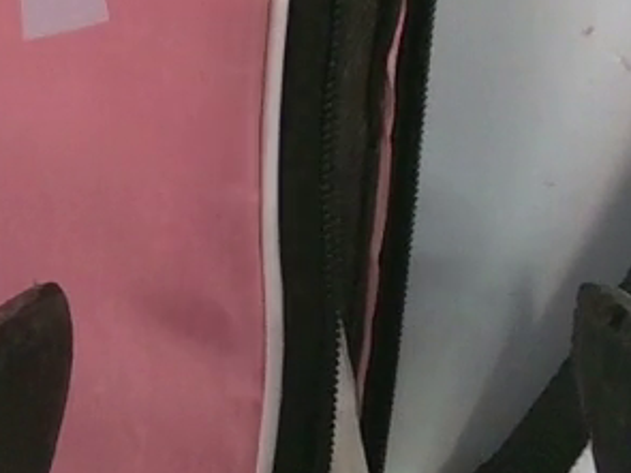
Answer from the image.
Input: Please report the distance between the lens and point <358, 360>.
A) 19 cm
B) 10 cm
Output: A
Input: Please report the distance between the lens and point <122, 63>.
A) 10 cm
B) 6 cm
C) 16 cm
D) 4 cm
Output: C
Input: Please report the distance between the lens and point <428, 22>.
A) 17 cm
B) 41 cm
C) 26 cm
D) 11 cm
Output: A
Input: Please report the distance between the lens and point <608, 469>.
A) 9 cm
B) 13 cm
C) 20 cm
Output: B
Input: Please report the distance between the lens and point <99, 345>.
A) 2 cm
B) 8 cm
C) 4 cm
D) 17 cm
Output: D
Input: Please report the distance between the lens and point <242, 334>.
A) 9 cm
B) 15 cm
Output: B
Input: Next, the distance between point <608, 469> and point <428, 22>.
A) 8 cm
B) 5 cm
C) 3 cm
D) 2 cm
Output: A
